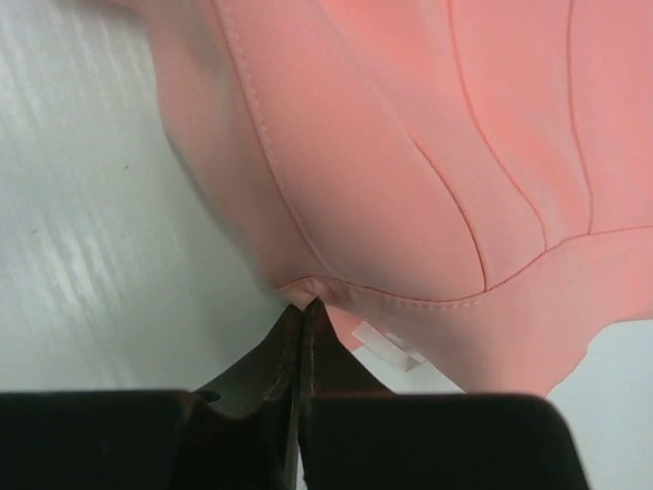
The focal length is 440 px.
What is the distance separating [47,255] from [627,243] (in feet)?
0.74

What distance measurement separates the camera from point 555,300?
0.17 meters

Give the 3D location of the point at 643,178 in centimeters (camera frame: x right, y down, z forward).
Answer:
(14.2, -3.0, 19.8)

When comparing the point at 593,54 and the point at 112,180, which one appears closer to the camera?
the point at 112,180

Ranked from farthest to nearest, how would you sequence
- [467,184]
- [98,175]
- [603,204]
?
[603,204] → [467,184] → [98,175]

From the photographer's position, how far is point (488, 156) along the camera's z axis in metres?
0.16

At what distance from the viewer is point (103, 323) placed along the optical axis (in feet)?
0.43

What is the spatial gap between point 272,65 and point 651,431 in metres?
0.24

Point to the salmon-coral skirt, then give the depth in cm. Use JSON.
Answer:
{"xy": [408, 119], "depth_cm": 13.9}

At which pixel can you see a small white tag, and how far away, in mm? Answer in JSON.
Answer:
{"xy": [386, 345], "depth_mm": 163}

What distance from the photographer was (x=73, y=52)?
0.369ft

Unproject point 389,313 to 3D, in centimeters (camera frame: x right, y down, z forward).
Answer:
(2.1, 2.3, 14.8)

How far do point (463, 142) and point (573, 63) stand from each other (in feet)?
0.22

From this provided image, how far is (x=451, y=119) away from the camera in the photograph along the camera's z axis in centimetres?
15.1

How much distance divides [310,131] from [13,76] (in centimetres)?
7.6

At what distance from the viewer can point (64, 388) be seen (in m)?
0.13

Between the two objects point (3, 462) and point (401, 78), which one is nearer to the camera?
point (3, 462)

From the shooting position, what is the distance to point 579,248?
185mm

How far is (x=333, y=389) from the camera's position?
0.256 ft
